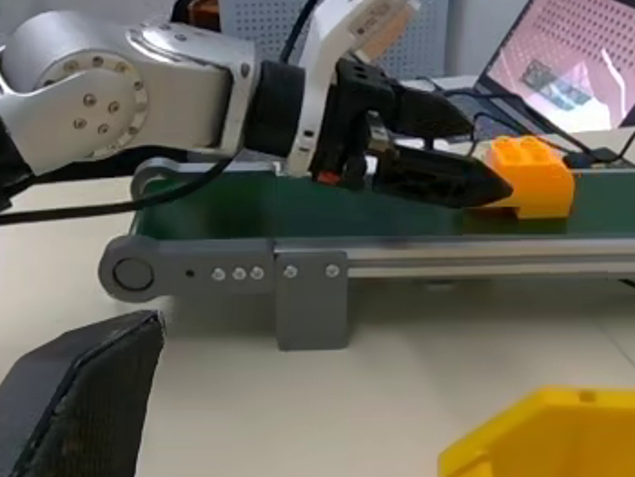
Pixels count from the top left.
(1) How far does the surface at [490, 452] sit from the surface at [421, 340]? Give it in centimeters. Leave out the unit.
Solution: 13.8
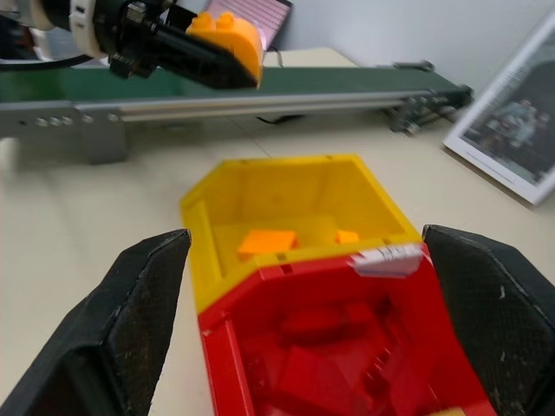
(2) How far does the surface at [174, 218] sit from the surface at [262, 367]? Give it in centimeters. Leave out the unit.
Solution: 17.1
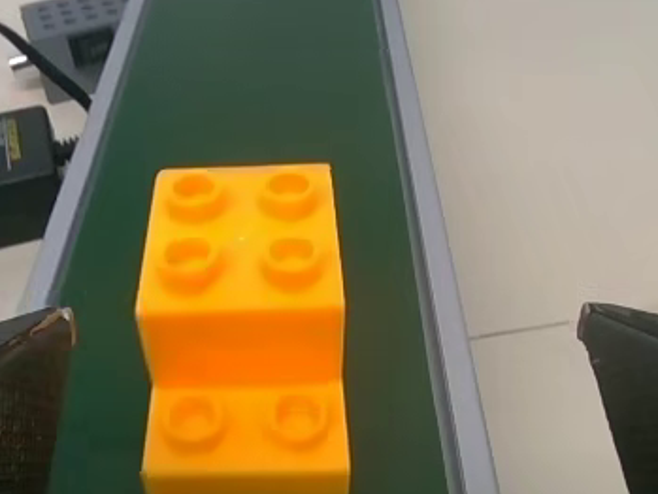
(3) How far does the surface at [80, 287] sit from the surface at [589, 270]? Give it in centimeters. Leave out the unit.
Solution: 17.9
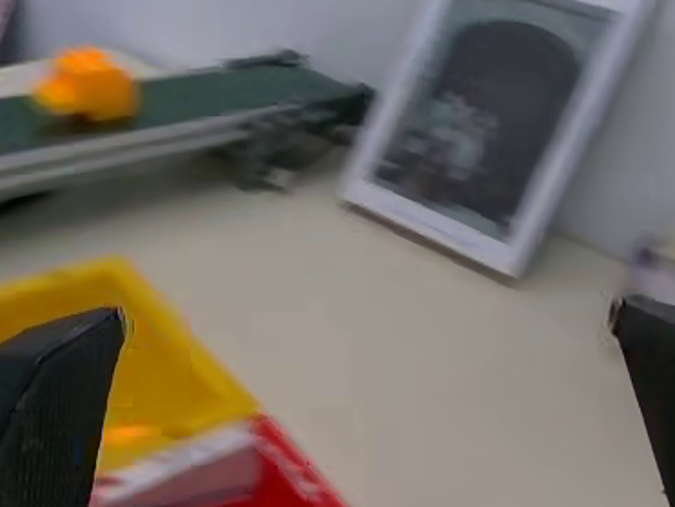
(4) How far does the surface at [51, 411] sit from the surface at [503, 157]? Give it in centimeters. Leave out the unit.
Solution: 52.3
